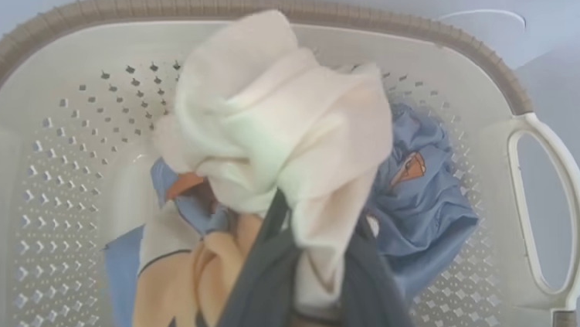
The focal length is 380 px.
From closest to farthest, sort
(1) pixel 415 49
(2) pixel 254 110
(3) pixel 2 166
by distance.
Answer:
(2) pixel 254 110, (3) pixel 2 166, (1) pixel 415 49

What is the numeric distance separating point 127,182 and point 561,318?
301 mm

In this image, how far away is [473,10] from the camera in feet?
0.74

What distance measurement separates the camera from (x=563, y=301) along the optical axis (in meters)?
0.20

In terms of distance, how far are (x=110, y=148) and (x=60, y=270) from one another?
7.9cm

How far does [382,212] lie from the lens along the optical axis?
27.0cm

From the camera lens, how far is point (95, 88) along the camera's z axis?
0.22 metres

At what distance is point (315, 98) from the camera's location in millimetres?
86

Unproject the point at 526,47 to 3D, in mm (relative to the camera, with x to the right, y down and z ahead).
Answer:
(190, -93, 283)

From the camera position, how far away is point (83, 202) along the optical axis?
9.93 inches

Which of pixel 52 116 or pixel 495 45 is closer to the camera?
pixel 52 116

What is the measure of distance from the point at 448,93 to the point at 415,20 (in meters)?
0.06

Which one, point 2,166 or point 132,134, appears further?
point 132,134

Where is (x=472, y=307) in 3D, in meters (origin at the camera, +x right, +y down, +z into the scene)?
(0.130, 0.103, 0.265)

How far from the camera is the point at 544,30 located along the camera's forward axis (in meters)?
0.26

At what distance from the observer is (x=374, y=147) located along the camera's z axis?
0.09 m

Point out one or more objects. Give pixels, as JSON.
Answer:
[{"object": "full basket", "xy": [235, 8]}]

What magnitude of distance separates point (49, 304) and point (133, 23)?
0.15 meters
